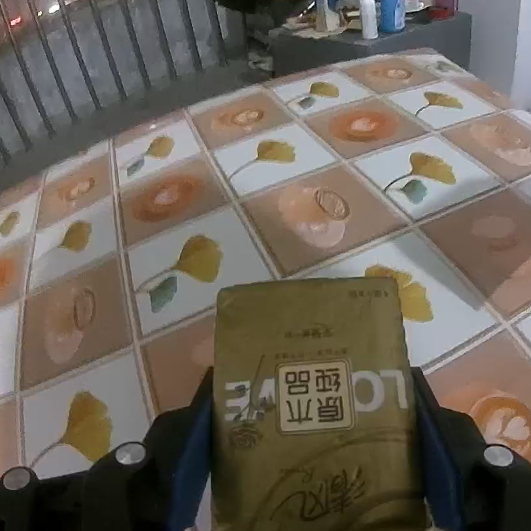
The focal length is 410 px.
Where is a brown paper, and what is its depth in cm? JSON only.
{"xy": [313, 388], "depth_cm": 9.9}
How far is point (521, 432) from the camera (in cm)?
17.3
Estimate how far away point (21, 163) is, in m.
1.653
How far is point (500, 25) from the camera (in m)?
1.022
